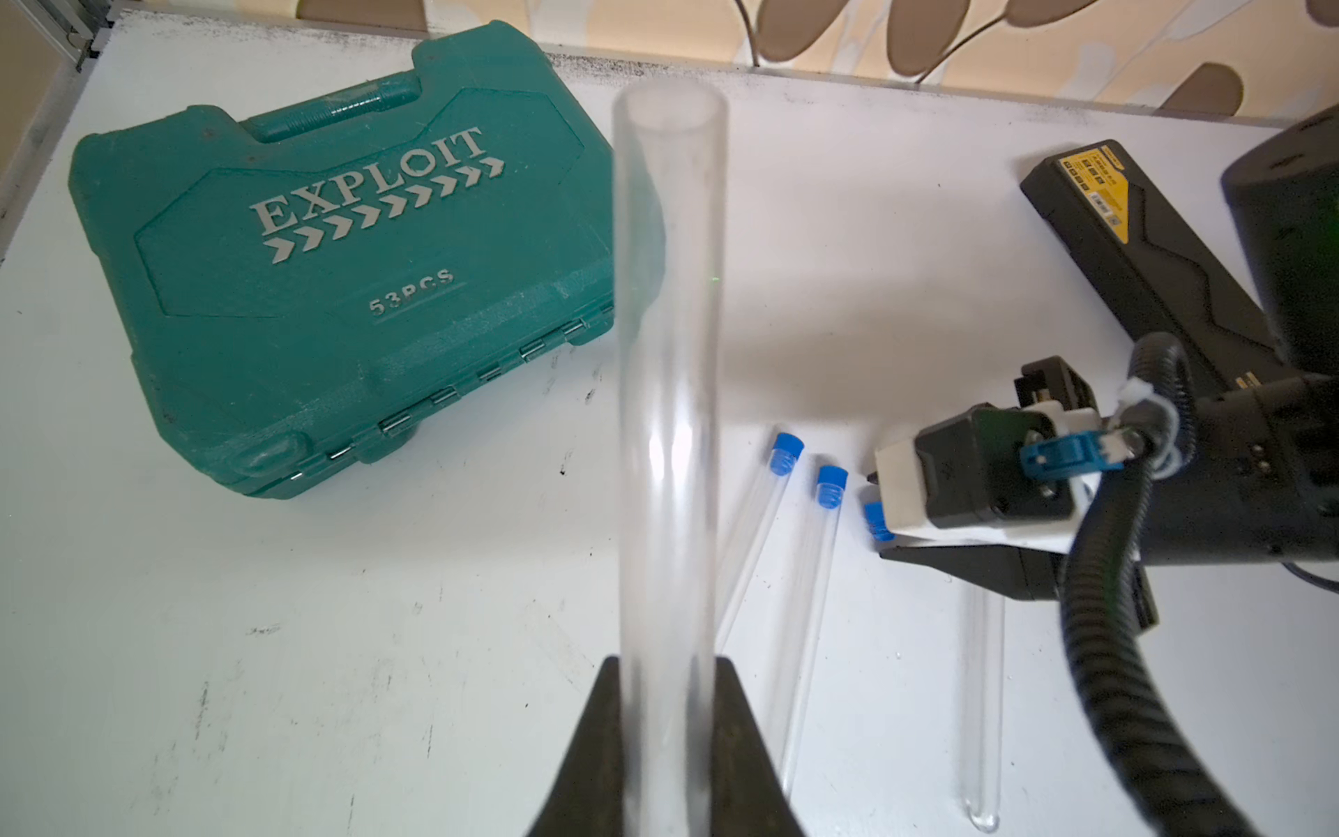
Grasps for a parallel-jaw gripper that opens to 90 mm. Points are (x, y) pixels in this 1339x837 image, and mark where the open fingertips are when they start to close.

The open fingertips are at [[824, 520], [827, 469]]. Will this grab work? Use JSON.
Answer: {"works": false, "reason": "slips"}

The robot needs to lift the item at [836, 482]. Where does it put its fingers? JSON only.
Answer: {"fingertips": [[805, 476], [850, 497]]}

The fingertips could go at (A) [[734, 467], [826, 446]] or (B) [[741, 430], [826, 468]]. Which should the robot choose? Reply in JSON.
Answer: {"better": "A", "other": "blocked"}

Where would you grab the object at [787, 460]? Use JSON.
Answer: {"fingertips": [[729, 461], [833, 451]]}

